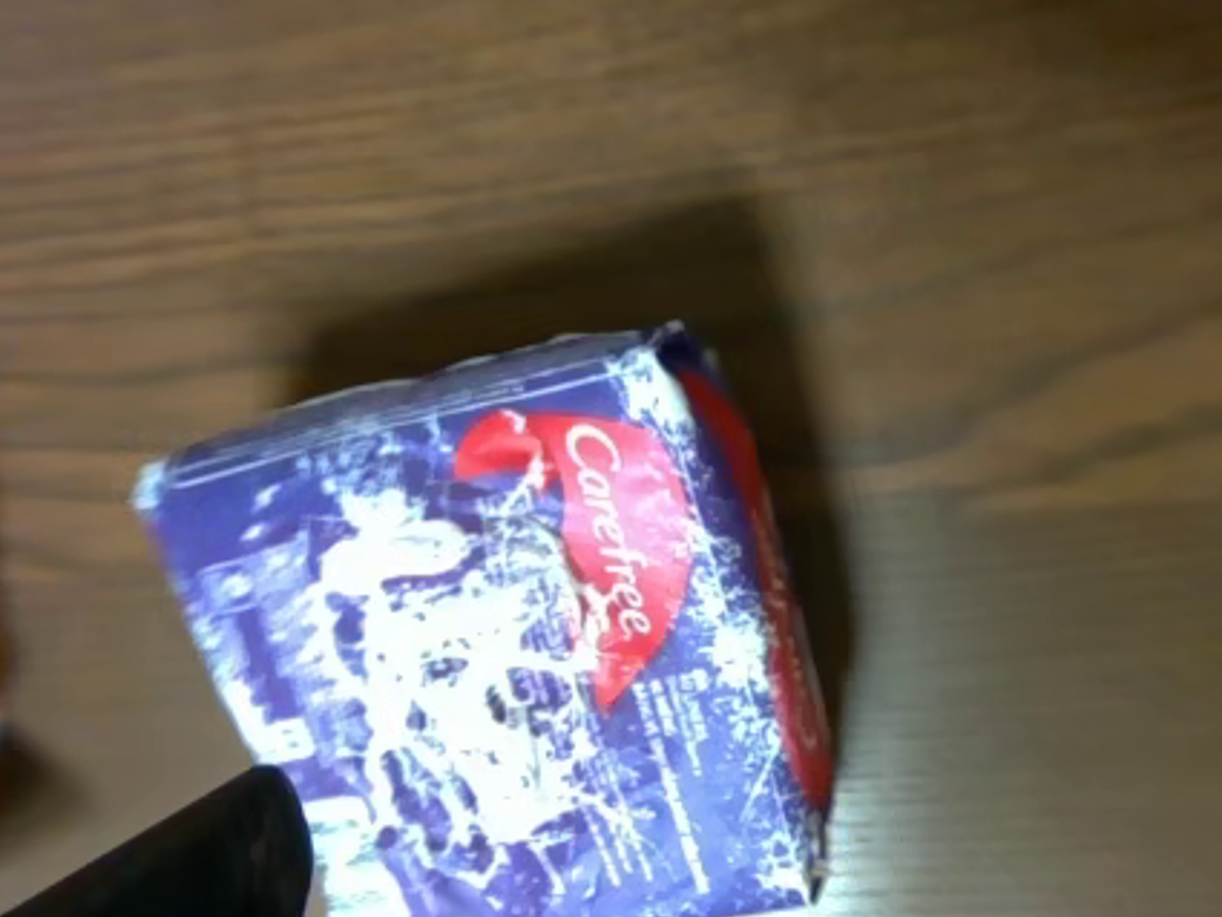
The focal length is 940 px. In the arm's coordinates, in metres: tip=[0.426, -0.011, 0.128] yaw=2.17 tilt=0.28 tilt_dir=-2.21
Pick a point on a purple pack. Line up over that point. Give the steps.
Purple pack: pixel (498, 685)
Where the gripper would land: (803, 533)
Error right in the picture ≈ -0.057 m
Error up in the picture ≈ -0.019 m
Picture right, in the arm's axes = (cos(yaw), sin(yaw)) = (cos(2.17), sin(2.17)) = (-0.564, 0.826)
Picture up, in the arm's axes = (-sin(yaw), cos(yaw)) = (-0.826, -0.564)
Move = error right × picture right + error up × picture up = -0.057 × (-0.564, 0.826) + (-0.019) × (-0.826, -0.564) = (0.048, -0.036) m
Target = tip + move = (0.426, -0.011) + (0.048, -0.036) = (0.474, -0.047) m
Length of the move = √(0.048² + (-0.036)²) = 0.060 m
Already lined up (within 0.02 m)? 0.060 ≥ 0.02, so no
